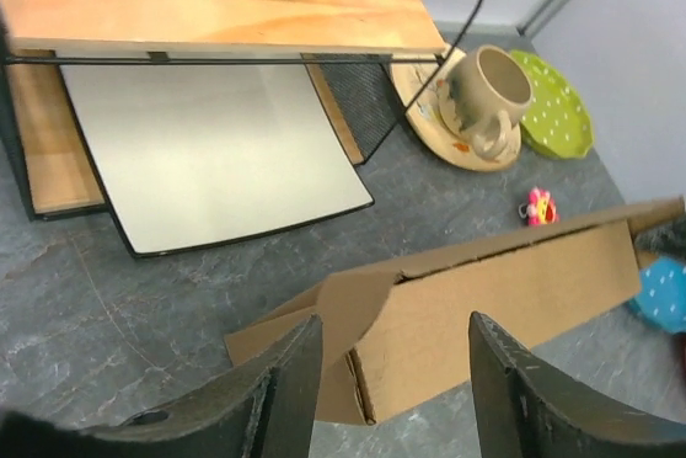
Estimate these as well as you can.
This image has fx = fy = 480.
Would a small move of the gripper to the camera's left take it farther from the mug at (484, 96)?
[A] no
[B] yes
B
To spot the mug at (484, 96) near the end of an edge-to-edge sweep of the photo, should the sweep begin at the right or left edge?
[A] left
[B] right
A
